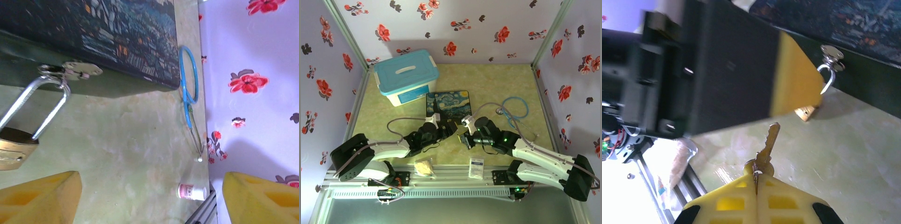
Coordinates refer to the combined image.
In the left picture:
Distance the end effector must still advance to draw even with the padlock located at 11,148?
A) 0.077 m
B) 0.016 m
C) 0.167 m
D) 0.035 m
B) 0.016 m
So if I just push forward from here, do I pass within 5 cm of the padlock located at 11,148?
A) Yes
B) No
B) No
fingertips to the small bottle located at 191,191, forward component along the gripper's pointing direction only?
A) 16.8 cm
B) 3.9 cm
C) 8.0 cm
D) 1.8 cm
A) 16.8 cm
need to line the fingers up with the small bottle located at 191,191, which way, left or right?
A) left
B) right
B) right
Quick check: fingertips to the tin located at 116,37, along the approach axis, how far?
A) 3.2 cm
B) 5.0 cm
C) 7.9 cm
B) 5.0 cm
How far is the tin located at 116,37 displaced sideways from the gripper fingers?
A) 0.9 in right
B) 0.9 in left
B) 0.9 in left
